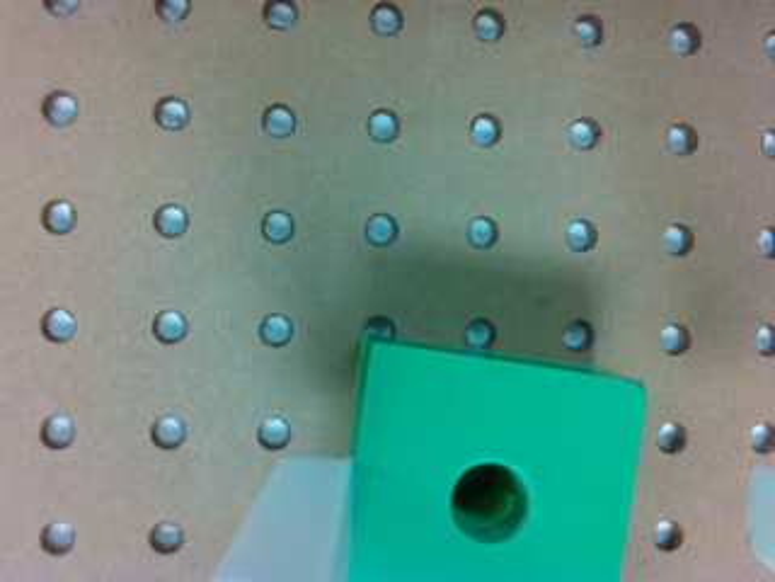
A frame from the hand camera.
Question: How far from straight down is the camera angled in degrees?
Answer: 6 deg

